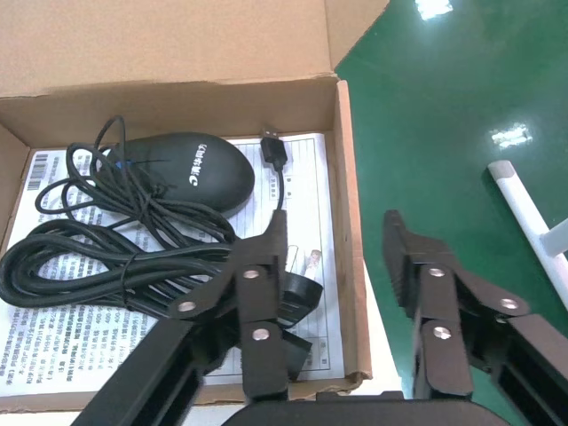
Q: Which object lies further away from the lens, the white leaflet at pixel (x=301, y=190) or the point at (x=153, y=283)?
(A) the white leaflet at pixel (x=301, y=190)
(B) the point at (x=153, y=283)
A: A
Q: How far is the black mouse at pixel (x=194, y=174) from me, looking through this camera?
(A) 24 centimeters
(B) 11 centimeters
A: A
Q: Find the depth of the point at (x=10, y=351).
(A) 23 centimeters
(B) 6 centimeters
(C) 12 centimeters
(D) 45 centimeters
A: A
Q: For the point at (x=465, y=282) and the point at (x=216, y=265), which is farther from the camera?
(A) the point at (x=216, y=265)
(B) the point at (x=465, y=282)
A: A
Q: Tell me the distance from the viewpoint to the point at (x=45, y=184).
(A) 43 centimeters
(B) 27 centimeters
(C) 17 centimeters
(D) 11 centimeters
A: B
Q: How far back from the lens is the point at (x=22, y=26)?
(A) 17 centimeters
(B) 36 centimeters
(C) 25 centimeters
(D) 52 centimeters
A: C
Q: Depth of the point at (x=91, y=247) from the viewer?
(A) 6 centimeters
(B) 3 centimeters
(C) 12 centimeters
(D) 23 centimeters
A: D
